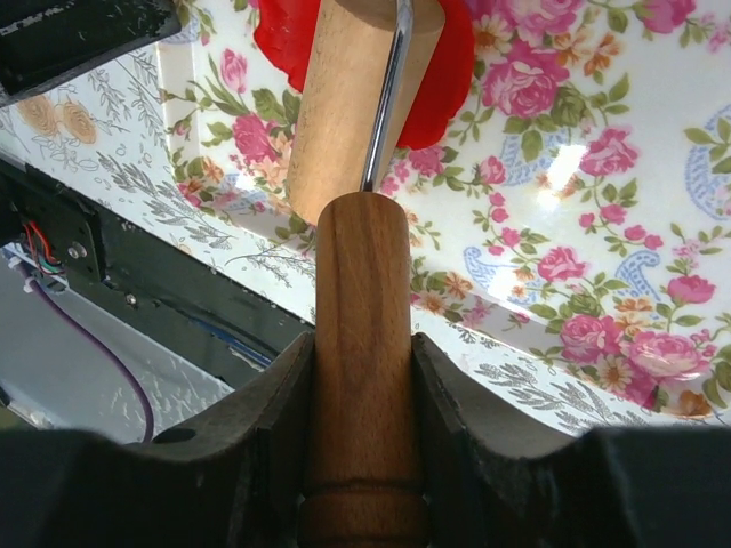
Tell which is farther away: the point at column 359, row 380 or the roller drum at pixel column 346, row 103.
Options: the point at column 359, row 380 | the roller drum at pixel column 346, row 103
the roller drum at pixel column 346, row 103
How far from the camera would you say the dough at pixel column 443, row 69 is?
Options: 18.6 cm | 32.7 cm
18.6 cm
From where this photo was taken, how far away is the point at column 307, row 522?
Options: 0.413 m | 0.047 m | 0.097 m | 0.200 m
0.097 m
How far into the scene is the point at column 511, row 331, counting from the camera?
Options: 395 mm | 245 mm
245 mm
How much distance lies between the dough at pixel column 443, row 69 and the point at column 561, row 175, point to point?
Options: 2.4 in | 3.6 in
2.4 in
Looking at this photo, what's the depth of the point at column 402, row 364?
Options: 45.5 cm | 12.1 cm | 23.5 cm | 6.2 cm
12.1 cm
